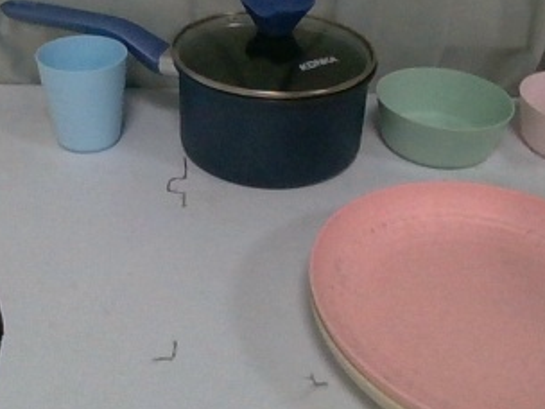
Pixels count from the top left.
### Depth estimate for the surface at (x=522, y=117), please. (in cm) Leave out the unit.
66.5

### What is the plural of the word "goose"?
Geese

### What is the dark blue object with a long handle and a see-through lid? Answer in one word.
Saucepan

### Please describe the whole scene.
A dark blue pot with a glass lid stands on a pale surface, with a light blue cup to its left and a green bowl to its right. A large pink plate sits in front on top of a cream-coloured one, and part of another pink item shows at the right edge. A few small dark marks are scattered on the surface, and greyish fabric hangs behind.

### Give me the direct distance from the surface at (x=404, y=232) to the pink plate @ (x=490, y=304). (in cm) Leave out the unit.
7.9

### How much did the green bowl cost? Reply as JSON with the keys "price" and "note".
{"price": null, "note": "The photo doesn't show what the bowl cost, so I can't tell."}

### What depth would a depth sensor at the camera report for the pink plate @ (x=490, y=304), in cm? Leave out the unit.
47.7

